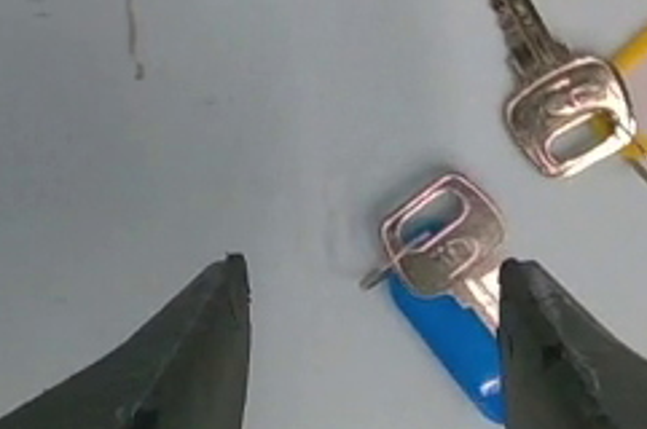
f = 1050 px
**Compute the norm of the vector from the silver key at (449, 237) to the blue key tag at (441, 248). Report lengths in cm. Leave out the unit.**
0.3

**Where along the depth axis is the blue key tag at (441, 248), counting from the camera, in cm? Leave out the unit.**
21.6

